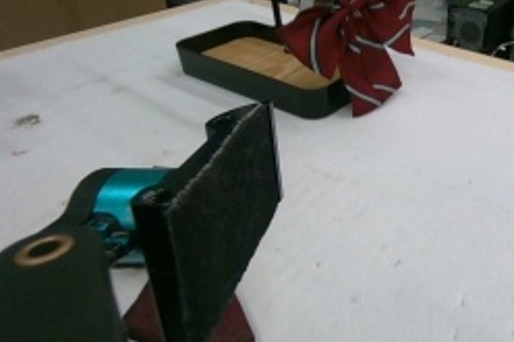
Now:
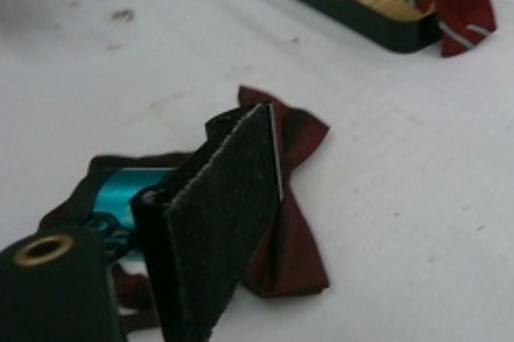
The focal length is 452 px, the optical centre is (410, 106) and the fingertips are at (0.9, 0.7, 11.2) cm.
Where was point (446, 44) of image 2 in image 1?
[356, 105]
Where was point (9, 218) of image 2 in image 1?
out of view
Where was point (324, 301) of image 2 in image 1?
out of view
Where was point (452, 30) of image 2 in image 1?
[359, 91]
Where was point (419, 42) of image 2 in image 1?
[330, 106]
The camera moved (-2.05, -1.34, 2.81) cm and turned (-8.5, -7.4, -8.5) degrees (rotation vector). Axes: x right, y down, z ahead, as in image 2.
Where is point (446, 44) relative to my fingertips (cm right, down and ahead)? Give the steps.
Match in image 1: (356, 105)
Lens distortion: small
Without the rotation = (356, 105) rotated by (8.5, 7.4, 8.5) degrees = (420, 34)
Disparity in x = 420 - 446 = -26 px
Pixels from centre = 420 - 410 = 10 px
Depth = (focal length · move right - pixels from centre · move ahead) / disparity = (452 · (-2.05) - 10 · 2.81) / (-26) = (-926.6 - 28.1) / (-26) = -954.7 / (-26) = 36.7 cm
Right of the camera = (x - centre x) · depth / focal length = (446 - 410) · 36.7 / 452 = 2.9 cm
Down from the camera = (y - centre y) · depth / focal length = (44 - 106) · 36.7 / 452 = -5.0 cm
Offset = (right, down, depth) - fingertips = (2.9, -5.0, 36.7) - (0.9, 0.7, 11.2) = (2.0, -5.7, 25.5) cm
If I closed now, would that point be between the fingertips? no
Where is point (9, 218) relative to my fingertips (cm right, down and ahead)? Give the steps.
Match in image 1: out of view, so can't triangulate
Depth ≈ 22.2 cm
Right of the camera ≈ -19.9 cm
Down from the camera ≈ 5.6 cm
Offset = (right, down, depth) - fingertips = (-19.9, 5.6, 22.2) - (0.9, 0.7, 11.2) = (-20.8, 4.9, 11.0) cm
If I closed now, would that point be between the fingertips? no
